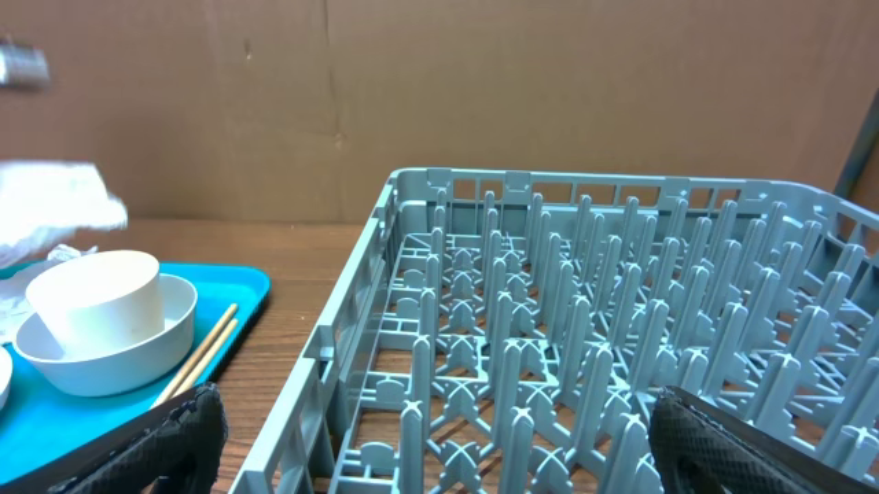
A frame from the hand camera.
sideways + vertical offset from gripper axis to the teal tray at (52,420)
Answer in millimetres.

Left 271 millimetres / down 171 millimetres

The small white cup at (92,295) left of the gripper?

Yes

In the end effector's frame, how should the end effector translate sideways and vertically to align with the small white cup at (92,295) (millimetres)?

Left 239 millimetres / down 88 millimetres

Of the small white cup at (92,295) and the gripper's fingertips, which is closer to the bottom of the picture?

The gripper's fingertips

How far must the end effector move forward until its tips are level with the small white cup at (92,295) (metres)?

Roughly 0.190 metres

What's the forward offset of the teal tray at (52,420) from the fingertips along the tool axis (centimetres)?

Roughly 15.8 centimetres

